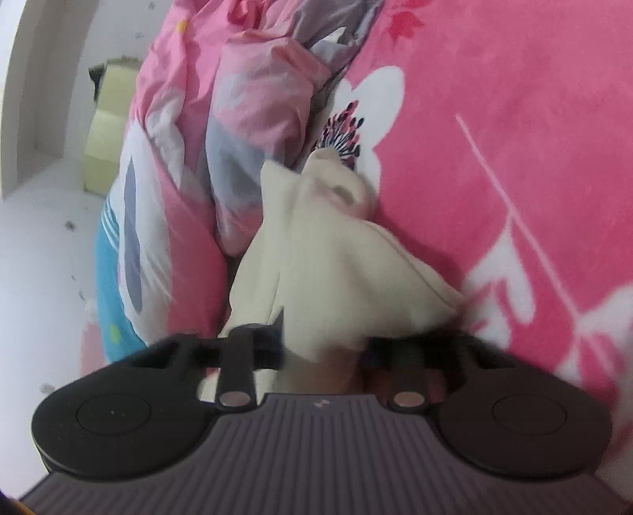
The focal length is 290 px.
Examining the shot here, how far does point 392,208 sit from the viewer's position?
6.83 inches

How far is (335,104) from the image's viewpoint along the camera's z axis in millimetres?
310

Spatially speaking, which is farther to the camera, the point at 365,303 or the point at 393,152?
the point at 393,152

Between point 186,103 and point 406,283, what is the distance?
0.468m

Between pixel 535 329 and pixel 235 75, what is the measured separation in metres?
0.368

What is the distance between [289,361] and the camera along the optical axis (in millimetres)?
94

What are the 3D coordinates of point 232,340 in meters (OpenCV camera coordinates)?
(-0.027, 0.029, 0.084)

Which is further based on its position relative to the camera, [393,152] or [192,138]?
[192,138]

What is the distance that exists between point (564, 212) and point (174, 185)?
441mm

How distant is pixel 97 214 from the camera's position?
6.158 feet

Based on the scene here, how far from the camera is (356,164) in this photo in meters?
0.233

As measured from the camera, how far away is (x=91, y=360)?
1.011m

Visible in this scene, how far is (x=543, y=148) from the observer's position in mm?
83

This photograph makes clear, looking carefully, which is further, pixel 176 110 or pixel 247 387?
pixel 176 110

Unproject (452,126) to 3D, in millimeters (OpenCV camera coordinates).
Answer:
(69, -64, 138)

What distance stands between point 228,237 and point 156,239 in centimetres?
11.5

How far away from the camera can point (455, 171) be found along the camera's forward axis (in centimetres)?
13.0

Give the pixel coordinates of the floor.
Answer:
(43, 257)
